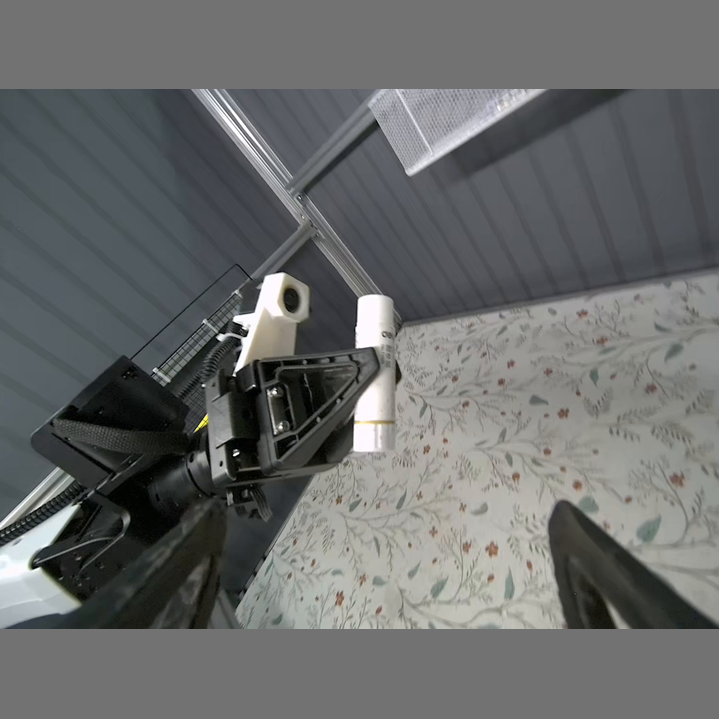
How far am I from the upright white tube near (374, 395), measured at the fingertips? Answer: 9.8 centimeters
